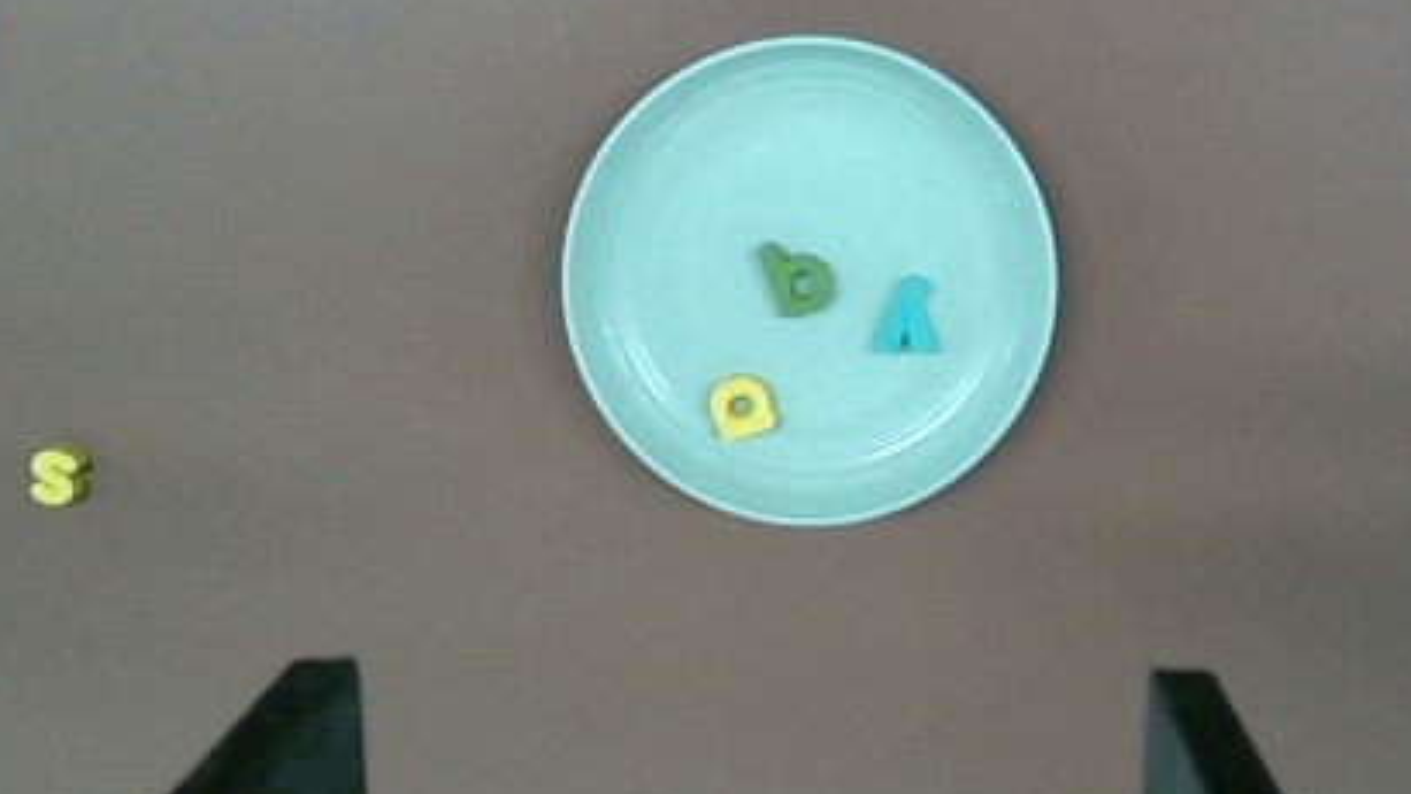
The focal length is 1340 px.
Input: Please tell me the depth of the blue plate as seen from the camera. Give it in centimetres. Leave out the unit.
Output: 55.0
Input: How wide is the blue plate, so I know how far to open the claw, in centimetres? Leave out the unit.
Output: 19.9
